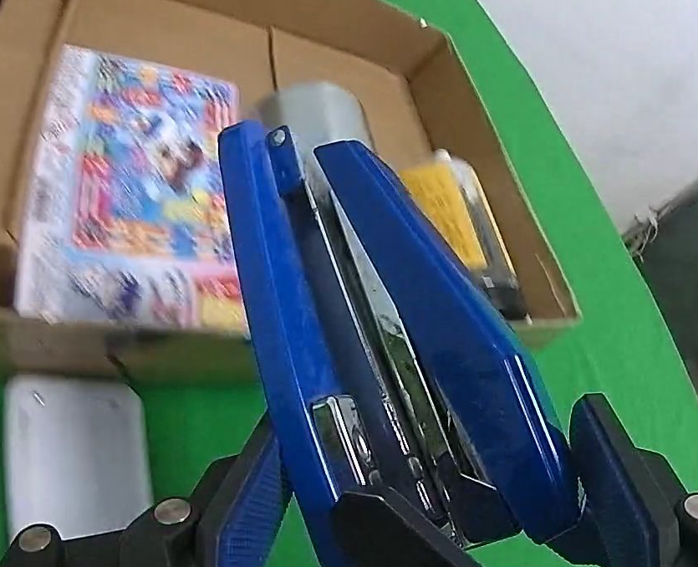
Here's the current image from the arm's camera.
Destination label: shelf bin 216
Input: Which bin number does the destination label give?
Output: The label gives bin 216.
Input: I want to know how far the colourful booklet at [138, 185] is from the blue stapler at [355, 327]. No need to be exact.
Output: around 203mm
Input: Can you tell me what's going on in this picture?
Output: A gripper with black fingers holds a blue stapler above a green surface, near an open cardboard box with a colourful printed item and a few other things inside.
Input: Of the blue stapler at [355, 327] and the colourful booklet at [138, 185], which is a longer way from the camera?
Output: the colourful booklet
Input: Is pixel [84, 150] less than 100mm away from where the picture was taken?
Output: no
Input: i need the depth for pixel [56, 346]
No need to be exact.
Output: around 214mm
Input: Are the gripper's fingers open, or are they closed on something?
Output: The gripper is closed around a blue stapler.
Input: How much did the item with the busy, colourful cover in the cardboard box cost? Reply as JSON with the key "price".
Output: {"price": "can't tell from the photo"}
